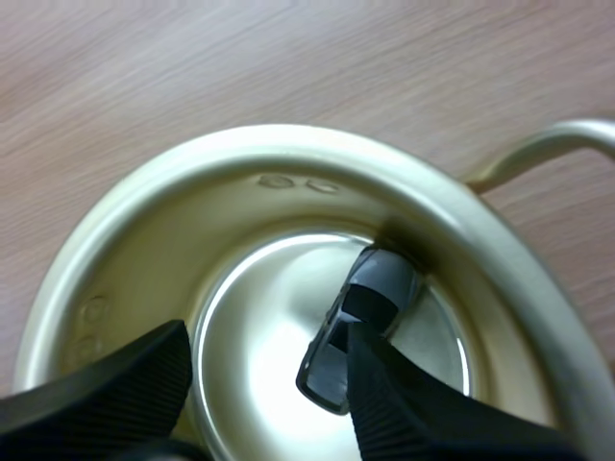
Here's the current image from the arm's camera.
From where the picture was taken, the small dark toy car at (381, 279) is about 5.1 in away.
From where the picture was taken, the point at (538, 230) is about 5.5 in away.
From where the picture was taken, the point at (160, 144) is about 7.7 in away.
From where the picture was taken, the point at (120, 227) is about 4.4 in away.
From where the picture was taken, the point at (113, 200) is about 4.3 in away.
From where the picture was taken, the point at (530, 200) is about 5.5 in away.
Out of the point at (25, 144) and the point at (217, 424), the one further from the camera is the point at (25, 144).
